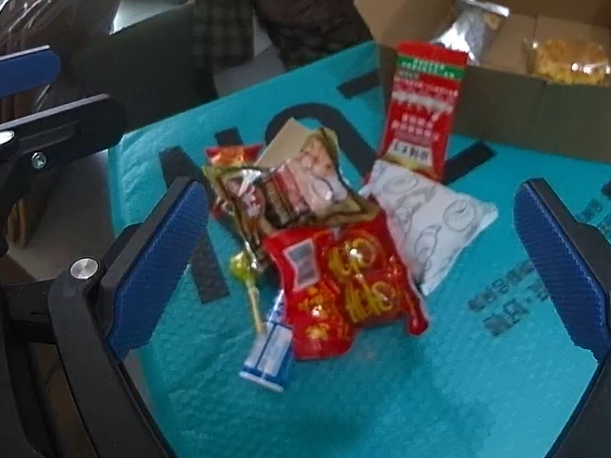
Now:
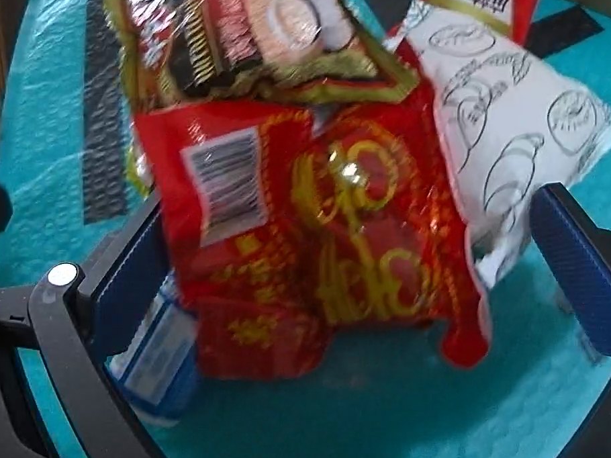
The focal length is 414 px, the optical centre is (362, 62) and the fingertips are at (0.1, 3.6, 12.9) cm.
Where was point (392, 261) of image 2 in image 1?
[377, 287]
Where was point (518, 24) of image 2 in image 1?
[436, 165]
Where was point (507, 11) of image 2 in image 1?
[429, 158]
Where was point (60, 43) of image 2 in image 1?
[149, 197]
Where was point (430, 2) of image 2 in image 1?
[385, 159]
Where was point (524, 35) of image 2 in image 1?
[441, 170]
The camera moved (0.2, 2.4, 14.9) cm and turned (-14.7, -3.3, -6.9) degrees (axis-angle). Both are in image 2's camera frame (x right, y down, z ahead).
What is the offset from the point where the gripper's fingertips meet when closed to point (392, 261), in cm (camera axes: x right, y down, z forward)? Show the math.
In image 1: (377, 287)
Lens distortion: too large to triangulate
Depth by eye ≈ 9.8 cm
Right of the camera ≈ 0.8 cm
Down from the camera ≈ 5.1 cm
Offset = (right, down, depth) - fingertips = (0.8, 5.1, 9.8) - (0.1, 3.6, 12.9) = (0.7, 1.5, -3.1) cm
Between the fingers? maybe
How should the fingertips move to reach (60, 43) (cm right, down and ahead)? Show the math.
In image 1: (149, 197)
Lens distortion: too large to triangulate
Depth by eye ≈ 20.3 cm
Right of the camera ≈ -18.5 cm
Down from the camera ≈ -1.1 cm
Offset = (right, down, depth) - fingertips = (-18.5, -1.1, 20.3) - (0.1, 3.6, 12.9) = (-18.6, -4.7, 7.4) cm
Between the fingers? no
